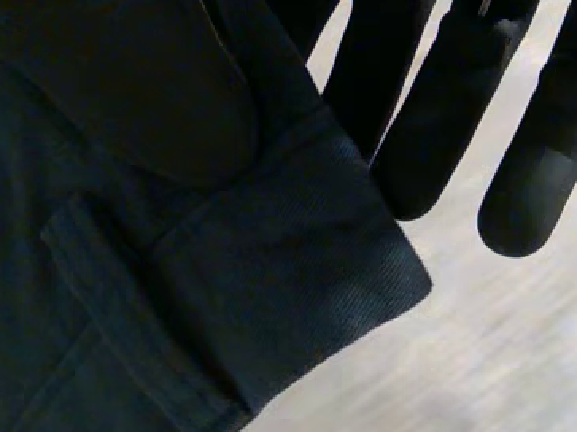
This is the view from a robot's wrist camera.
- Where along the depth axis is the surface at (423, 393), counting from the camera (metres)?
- 0.52 metres.
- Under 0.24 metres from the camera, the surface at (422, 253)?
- No.
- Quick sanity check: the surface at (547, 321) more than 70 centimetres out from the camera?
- No.
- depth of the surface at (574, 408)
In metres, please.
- 0.53 metres.
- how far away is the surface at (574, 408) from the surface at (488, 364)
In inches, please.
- 3 inches.
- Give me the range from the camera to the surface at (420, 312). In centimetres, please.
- 55 centimetres.
